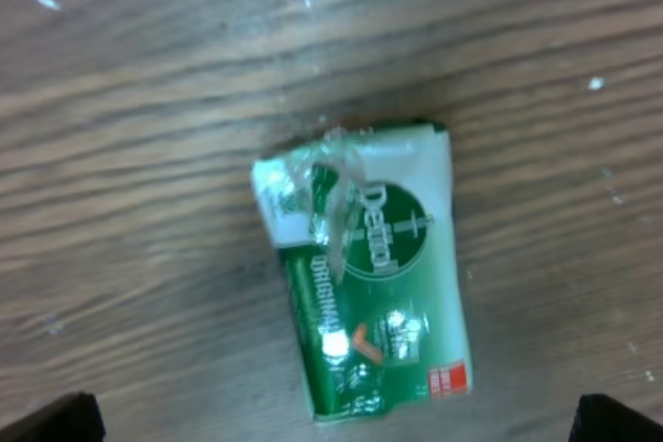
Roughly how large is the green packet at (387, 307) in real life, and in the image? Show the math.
Physical size ≈ 8.6 cm
Edges: (343, 134), (412, 401)
Size in the image = √((412 - 343)² + (401 - 134)²) = 276 px
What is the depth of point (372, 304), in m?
0.15
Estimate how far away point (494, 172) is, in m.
0.16
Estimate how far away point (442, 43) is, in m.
0.15
